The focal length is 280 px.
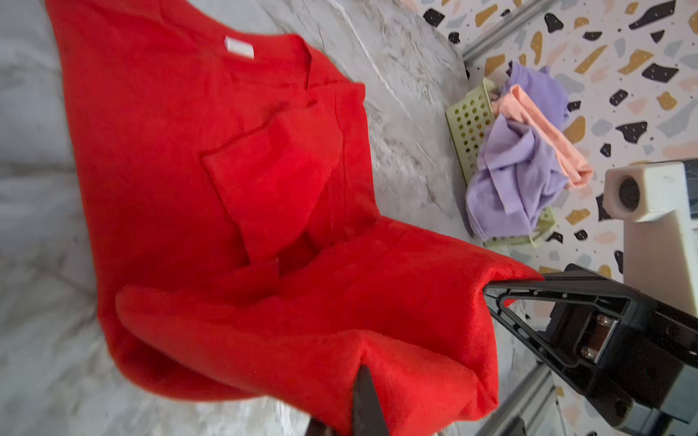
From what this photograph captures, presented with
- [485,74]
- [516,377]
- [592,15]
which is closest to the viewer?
[516,377]

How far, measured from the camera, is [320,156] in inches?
10.94

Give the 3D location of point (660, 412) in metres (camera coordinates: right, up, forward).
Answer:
(0.161, -0.094, 0.141)

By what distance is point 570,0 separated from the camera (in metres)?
0.595

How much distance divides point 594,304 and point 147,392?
0.280m

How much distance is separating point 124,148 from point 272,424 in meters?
0.219

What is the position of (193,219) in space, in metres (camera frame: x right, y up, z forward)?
(-0.116, -0.002, 0.210)

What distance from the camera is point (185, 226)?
205 millimetres

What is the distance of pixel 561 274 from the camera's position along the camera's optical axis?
7.65 inches

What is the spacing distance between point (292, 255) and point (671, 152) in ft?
2.287

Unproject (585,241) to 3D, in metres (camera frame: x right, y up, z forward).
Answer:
(0.500, -0.047, 0.586)

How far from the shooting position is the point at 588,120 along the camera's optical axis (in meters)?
0.583

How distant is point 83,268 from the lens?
0.559 feet

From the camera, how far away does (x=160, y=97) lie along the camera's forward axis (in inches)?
8.48

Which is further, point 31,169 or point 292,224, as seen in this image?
point 292,224

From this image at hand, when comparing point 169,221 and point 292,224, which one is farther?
point 292,224

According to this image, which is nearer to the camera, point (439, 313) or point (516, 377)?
point (439, 313)

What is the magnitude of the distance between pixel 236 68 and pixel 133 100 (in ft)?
0.312

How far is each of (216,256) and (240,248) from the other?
1.8 cm

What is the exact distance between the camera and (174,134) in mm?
216

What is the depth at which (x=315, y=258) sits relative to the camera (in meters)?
0.258

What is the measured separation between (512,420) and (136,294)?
550 mm

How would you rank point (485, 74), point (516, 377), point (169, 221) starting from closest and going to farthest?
point (169, 221)
point (516, 377)
point (485, 74)
